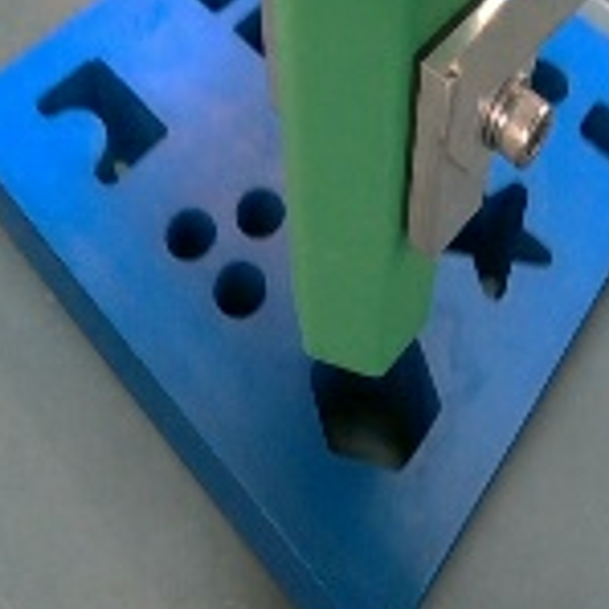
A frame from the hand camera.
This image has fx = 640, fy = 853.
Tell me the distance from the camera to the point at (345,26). 0.110 m
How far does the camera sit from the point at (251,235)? 0.257 m
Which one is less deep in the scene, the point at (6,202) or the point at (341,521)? the point at (341,521)
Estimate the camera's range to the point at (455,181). 0.126 m
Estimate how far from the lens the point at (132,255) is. 0.231 m
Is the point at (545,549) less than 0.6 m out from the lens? yes
